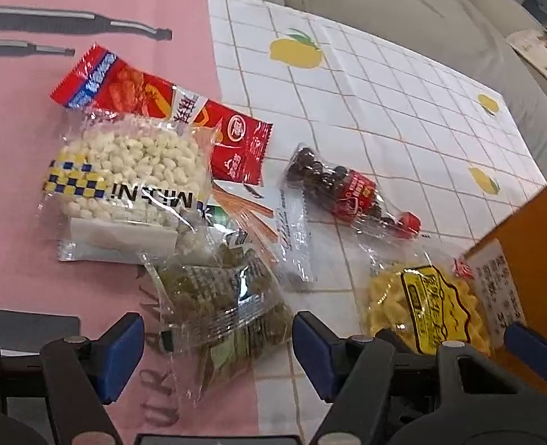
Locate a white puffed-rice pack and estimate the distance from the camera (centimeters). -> x=126, y=178, 20 cm
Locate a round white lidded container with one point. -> The camera can't see the round white lidded container from here.
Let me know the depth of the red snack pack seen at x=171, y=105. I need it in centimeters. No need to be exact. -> The camera is 26 cm from the red snack pack seen at x=171, y=105.
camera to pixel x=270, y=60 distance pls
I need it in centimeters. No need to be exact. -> I'd estimate 36 cm.
